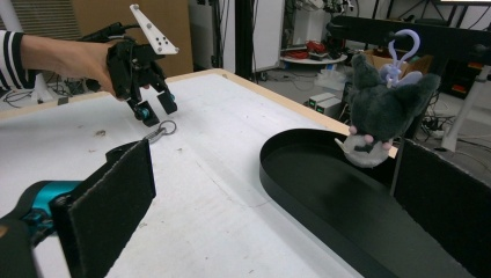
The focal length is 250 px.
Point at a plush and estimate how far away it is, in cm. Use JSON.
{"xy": [386, 104], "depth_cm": 25.6}
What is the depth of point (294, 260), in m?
0.24
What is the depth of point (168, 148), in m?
0.40
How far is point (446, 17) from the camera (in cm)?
248.3
